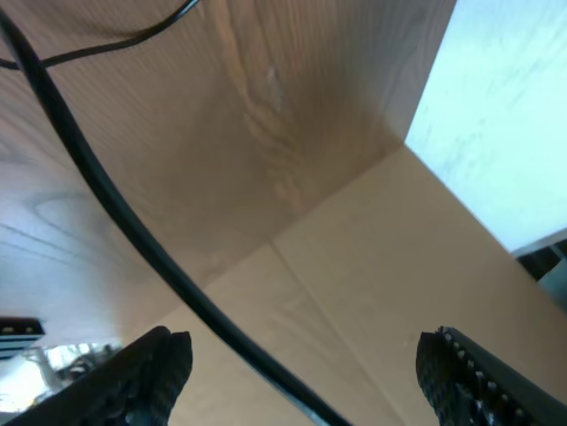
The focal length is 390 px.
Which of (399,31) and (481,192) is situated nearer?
(399,31)

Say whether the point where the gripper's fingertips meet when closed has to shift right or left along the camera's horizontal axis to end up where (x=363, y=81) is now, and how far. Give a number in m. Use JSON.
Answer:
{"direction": "right", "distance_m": 0.111}

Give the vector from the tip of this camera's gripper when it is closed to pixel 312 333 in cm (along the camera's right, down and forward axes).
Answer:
(6.0, 22.9, 74.2)

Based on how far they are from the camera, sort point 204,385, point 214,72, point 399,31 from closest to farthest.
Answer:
point 214,72
point 399,31
point 204,385

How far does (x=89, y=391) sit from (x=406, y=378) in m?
0.83

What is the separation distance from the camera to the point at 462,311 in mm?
801

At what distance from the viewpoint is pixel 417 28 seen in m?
0.52

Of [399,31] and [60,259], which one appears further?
[399,31]

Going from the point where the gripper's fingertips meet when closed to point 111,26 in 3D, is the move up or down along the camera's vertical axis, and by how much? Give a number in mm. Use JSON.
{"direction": "up", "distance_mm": 162}

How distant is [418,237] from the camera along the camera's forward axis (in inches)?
33.93

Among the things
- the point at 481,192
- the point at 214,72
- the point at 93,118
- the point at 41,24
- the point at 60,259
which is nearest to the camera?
the point at 41,24

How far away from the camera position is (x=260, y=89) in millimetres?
423

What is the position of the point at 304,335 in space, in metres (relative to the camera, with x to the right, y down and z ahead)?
(0.046, 0.268, 0.838)

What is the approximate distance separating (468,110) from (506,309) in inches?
17.11

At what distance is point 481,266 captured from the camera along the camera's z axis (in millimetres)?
823

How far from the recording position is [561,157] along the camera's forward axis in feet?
1.77

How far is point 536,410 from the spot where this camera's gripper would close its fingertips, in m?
0.05

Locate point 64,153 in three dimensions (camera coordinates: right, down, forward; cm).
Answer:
(-18.5, -5.0, 33.4)

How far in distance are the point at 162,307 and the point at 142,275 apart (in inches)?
8.88

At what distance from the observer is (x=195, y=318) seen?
2.903 feet

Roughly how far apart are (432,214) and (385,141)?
8.10 inches

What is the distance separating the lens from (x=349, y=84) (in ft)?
1.74

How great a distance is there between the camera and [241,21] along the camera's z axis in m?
0.33

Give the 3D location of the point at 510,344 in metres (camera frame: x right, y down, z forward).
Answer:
(0.474, 0.275, 0.767)

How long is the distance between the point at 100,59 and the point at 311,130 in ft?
1.12

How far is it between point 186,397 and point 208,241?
1.265ft

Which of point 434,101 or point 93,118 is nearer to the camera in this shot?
point 93,118
